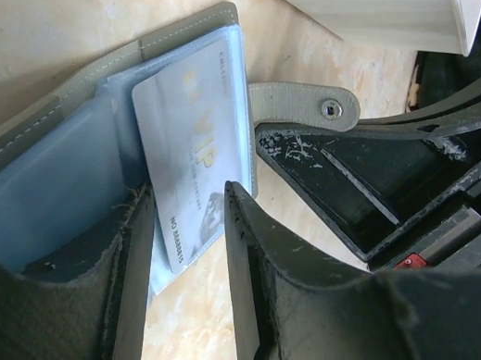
<question>What's the straight-line gap from fingertip to the pale credit card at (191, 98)?
A: 53 mm
B: 34 mm
C: 82 mm</question>
<answer>B</answer>
